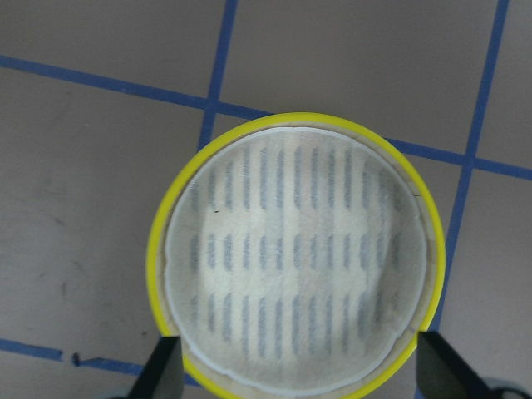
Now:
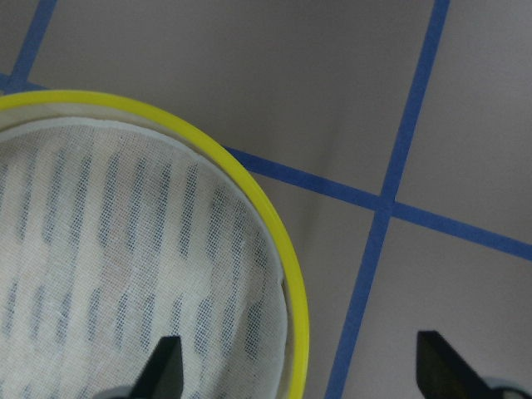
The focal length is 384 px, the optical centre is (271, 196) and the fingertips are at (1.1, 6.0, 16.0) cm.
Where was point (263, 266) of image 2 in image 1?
[401, 210]
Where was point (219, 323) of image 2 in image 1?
[375, 248]
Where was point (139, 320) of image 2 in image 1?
[326, 251]
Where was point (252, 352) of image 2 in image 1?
[397, 263]
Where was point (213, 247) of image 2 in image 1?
[367, 201]
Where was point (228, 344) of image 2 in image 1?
[381, 260]
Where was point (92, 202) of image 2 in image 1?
[288, 180]
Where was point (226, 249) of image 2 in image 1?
[375, 202]
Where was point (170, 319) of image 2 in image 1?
[345, 248]
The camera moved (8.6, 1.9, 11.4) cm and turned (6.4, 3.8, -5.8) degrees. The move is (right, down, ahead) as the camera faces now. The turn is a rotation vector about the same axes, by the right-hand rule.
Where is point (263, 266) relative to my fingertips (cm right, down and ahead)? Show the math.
In image 1: (401, 210)
Lens distortion: small
With the camera's turn undone = (401, 210) rotated by (-6.4, -3.8, 5.8) degrees = (370, 264)
Shift in x = 370 - 263 = 107 px
Pixels from centre = 370 - 271 = 99 px
Depth = (focal length · move right - pixels from centre · move ahead) / shift = (384 · 8.6 - 99 · 11.4) / 107 = (3302.4 - 1128.6) / 107 = 2173.8 / 107 = 20.3 cm
Right of the camera = (x - centre x) · depth / focal length = (263 - 271) · 20.3 / 384 = -0.4 cm
Down from the camera = (y - centre y) · depth / focal length = (266 - 196) · 20.3 / 384 = 3.7 cm
Offset = (right, down, depth) - fingertips = (-0.4, 3.7, 20.3) - (1.1, 6.0, 16.0) = (-1.5, -2.3, 4.3) cm
If I closed now, would that point be between the fingertips? no
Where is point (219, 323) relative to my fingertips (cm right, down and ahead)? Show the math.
In image 1: (375, 248)
Lens distortion: small
With the camera's turn undone = (375, 248) rotated by (-6.4, -3.8, 5.8) degrees = (342, 300)
Shift in x = 342 - 219 = 123 px
Pixels from centre = 342 - 271 = 71 px
Depth = (focal length · move right - pixels from centre · move ahead) / shift = (384 · 8.6 - 71 · 11.4) / 123 = (3302.4 - 809.4) / 123 = 2493 / 123 = 20.3 cm
Right of the camera = (x - centre x) · depth / focal length = (219 - 271) · 20.3 / 384 = -2.7 cm
Down from the camera = (y - centre y) · depth / focal length = (323 - 196) · 20.3 / 384 = 6.7 cm
Offset = (right, down, depth) - fingertips = (-2.7, 6.7, 20.3) - (1.1, 6.0, 16.0) = (-3.8, 0.7, 4.3) cm
If I closed now, would that point be between the fingertips? no
